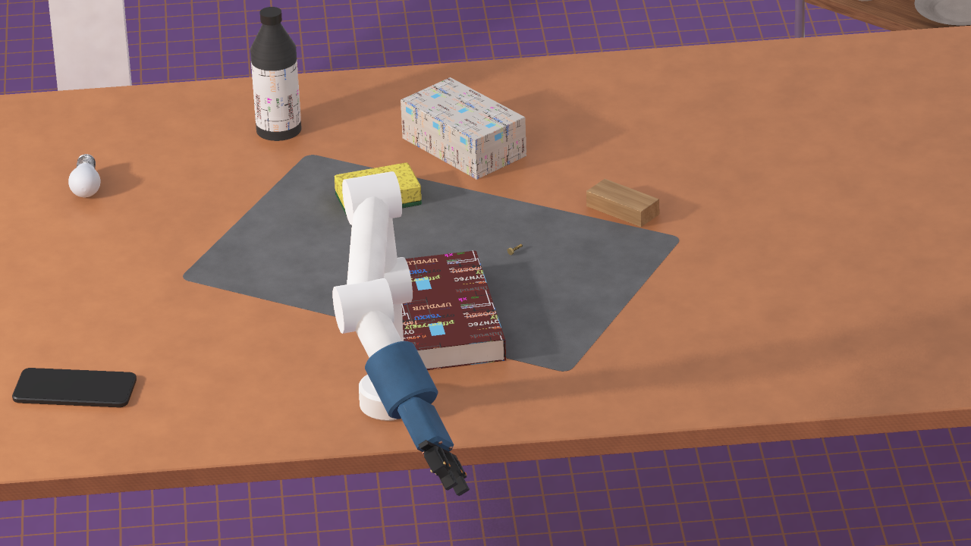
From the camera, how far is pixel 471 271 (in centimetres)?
505.6

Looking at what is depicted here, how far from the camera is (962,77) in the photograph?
5516 mm

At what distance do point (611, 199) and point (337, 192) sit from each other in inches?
14.83

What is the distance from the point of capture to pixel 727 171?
17.445ft

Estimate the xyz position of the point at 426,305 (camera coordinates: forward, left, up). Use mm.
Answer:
(4991, 75, -41)

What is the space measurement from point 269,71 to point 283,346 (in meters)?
0.54

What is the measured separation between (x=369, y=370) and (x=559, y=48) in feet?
9.14

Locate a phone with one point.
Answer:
(74, 387)

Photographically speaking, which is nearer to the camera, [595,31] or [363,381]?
[363,381]

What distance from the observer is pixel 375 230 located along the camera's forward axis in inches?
183.85

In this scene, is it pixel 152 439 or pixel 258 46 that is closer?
pixel 152 439

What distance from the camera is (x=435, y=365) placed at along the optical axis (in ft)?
16.15

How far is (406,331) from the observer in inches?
194.52

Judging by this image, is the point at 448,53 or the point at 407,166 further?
the point at 448,53

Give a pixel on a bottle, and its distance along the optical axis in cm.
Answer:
(275, 80), 537.6 cm

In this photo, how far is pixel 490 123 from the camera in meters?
5.32

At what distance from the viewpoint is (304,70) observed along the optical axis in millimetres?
7247

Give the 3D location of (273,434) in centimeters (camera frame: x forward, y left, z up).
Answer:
(481.0, 26.2, -20.0)

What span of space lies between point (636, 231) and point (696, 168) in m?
0.18
